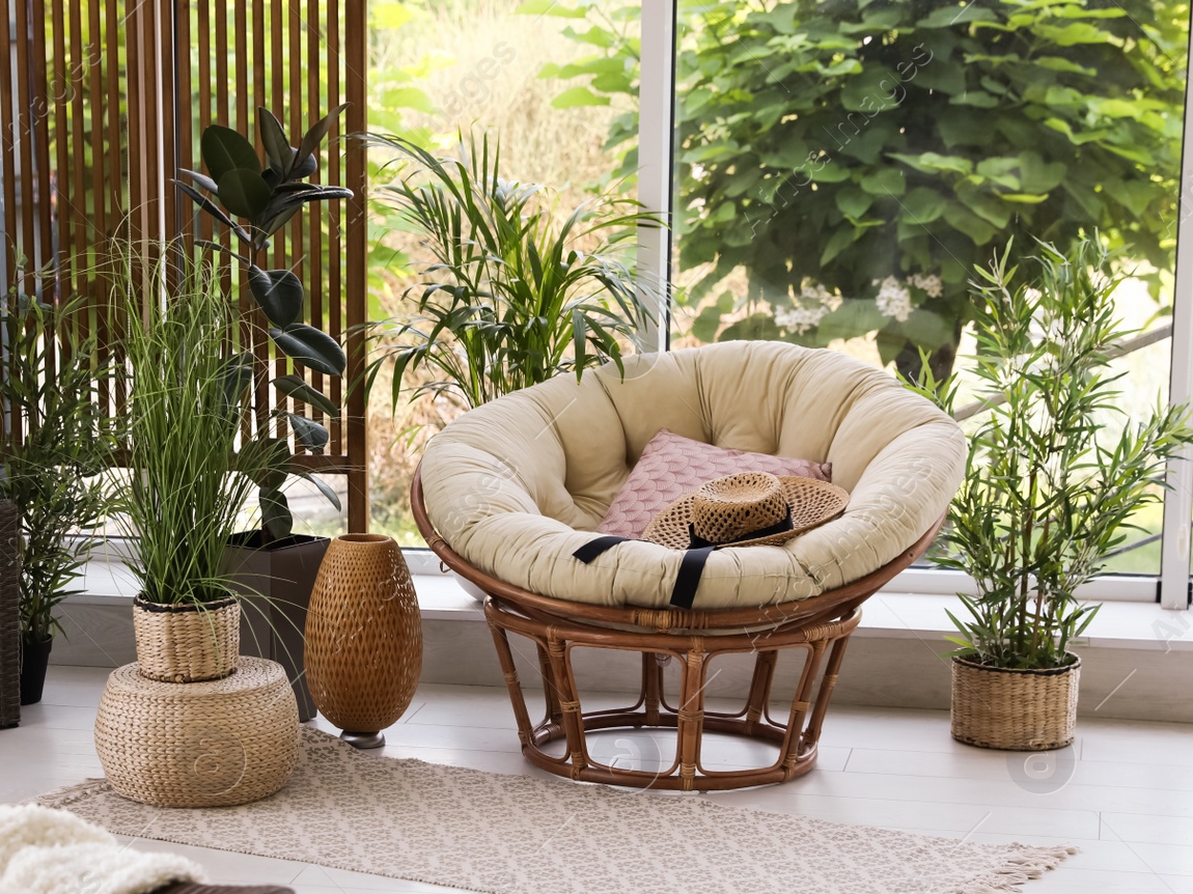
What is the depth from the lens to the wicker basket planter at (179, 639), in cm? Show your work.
Edges: (134, 637), (239, 637)
True span parallel to the image plane ≈ 22.1 cm
Span in pixels = 239 - 134 = 105 px
Focal length ≈ 1530 px
Distance = focal length × true span / span in pixels = 1530 × 22.1 / 105 = 322.0 cm
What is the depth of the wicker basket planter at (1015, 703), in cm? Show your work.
Edges: (951, 703), (1077, 703)
True span parallel to the image plane ≈ 30.1 cm
Span in pixels = 1077 - 951 = 126 px
Distance = focal length × true span / span in pixels = 1530 × 30.1 / 126 = 365.5 cm
